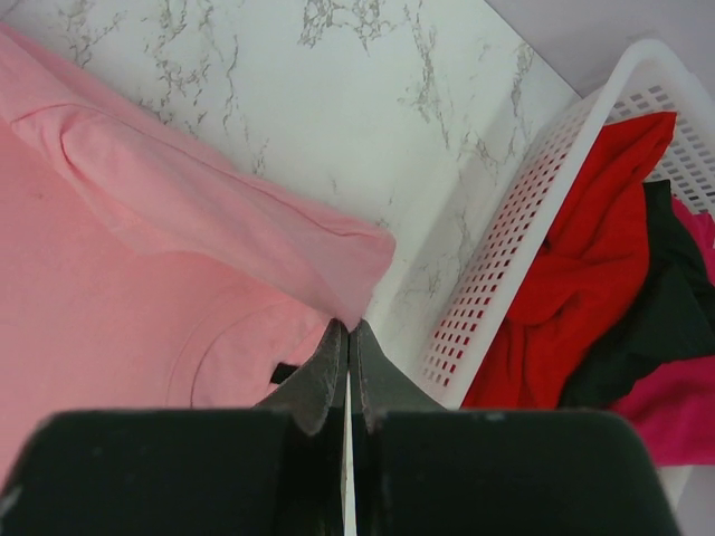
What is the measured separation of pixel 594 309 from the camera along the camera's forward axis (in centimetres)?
33.4

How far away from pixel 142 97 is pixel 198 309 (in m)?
0.14

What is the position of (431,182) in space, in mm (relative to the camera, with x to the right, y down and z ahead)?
(64, -73, 370)

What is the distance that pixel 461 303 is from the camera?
34.7 centimetres

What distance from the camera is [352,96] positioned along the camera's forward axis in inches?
13.31

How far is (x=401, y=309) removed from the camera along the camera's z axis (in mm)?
366

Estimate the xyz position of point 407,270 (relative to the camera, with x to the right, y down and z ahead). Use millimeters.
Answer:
(43, 2, 366)

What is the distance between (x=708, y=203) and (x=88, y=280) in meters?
0.53

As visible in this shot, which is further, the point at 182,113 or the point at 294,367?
the point at 294,367

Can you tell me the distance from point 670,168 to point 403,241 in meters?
0.26

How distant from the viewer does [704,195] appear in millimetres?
404

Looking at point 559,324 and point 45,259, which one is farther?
point 559,324

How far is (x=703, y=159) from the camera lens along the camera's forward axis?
374 millimetres

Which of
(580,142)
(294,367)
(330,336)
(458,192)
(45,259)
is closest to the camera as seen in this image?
(330,336)

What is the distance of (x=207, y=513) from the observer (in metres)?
0.03

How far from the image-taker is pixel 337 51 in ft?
1.09

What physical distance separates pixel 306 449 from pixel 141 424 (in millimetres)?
16

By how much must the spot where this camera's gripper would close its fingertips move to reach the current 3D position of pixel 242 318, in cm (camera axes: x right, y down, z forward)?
(-7.9, 1.5, 16.5)

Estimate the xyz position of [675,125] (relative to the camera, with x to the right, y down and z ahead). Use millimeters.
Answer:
(265, -119, 358)

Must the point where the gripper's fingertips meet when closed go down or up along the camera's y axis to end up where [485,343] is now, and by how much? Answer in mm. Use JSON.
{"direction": "down", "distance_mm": 26}

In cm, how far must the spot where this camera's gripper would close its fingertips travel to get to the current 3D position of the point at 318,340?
19.1

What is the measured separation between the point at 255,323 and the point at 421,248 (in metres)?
0.15

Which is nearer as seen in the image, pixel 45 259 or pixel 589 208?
pixel 45 259

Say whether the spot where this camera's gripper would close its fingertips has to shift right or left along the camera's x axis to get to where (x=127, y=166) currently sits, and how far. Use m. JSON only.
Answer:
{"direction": "left", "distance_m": 0.122}

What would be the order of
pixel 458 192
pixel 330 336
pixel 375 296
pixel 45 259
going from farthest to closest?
1. pixel 458 192
2. pixel 375 296
3. pixel 45 259
4. pixel 330 336

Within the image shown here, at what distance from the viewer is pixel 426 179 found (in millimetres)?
367

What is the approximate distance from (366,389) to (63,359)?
26.7 cm
